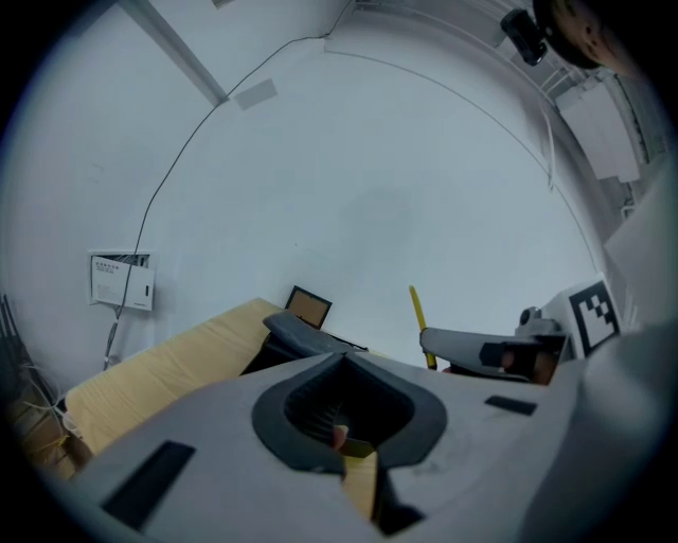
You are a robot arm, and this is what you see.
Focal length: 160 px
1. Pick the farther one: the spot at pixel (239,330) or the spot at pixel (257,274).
spot at pixel (257,274)
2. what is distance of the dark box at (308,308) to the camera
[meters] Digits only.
0.560
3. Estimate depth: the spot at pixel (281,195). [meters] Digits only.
0.541
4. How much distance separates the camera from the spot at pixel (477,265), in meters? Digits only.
0.542
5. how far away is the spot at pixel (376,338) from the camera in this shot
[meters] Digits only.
0.577
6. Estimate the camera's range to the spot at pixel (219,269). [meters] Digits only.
0.560
